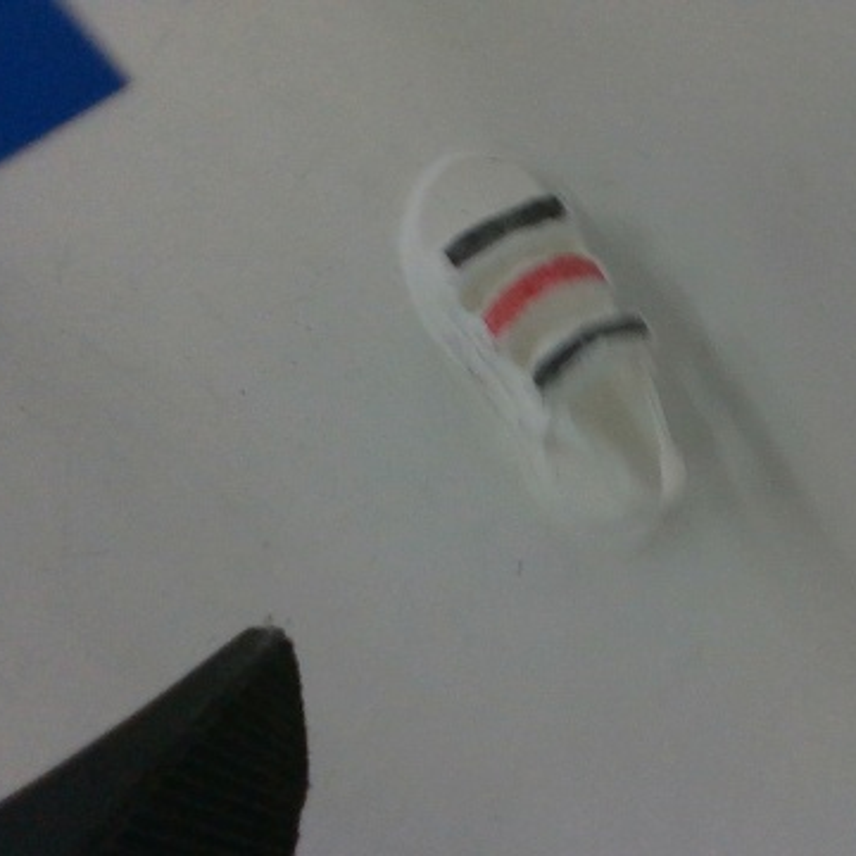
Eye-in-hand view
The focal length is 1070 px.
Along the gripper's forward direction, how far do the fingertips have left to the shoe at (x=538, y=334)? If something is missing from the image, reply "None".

~19.8 cm

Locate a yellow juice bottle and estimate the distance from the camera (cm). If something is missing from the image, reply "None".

None

